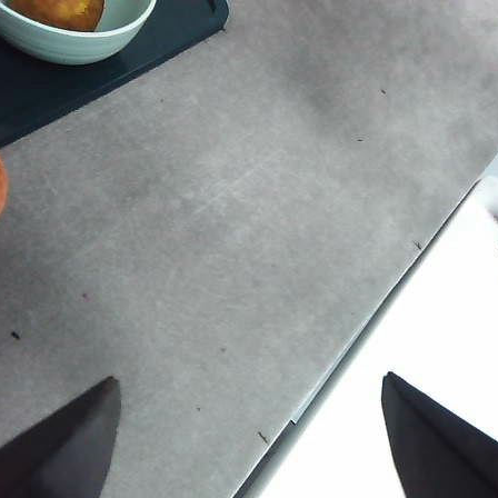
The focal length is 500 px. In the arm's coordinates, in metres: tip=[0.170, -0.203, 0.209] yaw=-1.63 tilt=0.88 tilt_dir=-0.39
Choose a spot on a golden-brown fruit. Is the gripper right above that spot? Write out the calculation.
Golden-brown fruit: at (78, 21)
Where the gripper would land: (130, 463)
Offset right in the image ≈ -0.070 m
Offset up in the image ≈ 0.259 m
Image right, in the arm's axes = (cos(yaw), sin(yaw)) = (cos(-1.63), sin(-1.63)) = (-0.059, -0.998)
Image up, in the arm's axes = (-sin(yaw), cos(yaw)) = (0.998, -0.059)
Move = offset right * image right + offset up * image up = -0.070 * (-0.059, -0.998) + 0.259 * (0.998, -0.059) = (0.263, 0.055) m
New position = tip + move = (0.170, -0.203) + (0.263, 0.055) = (0.433, -0.148) m
Length of the move = sqrt(0.263^2 + 0.055^2) = 0.269 m
Lined up (within 0.02 m)? 0.269 >= 0.02, so no
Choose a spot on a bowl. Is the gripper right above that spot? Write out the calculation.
Bowl: at (65, 47)
Where the gripper would land: (130, 463)
Offset right in the image ≈ -0.074 m
Offset up in the image ≈ 0.228 m
Image right, in the arm's axes = (cos(yaw), sin(yaw)) = (cos(-1.63), sin(-1.63)) = (-0.059, -0.998)
Image up, in the arm's axes = (-sin(yaw), cos(yaw)) = (0.998, -0.059)
Move = offset right * image right + offset up * image up = -0.074 * (-0.059, -0.998) + 0.228 * (0.998, -0.059) = (0.232, 0.060) m
New position = tip + move = (0.170, -0.203) + (0.232, 0.060) = (0.402, -0.143) m
Length of the move = sqrt(0.232^2 + 0.060^2) = 0.240 m
Lined up (within 0.02 m)? 0.240 >= 0.02, so no
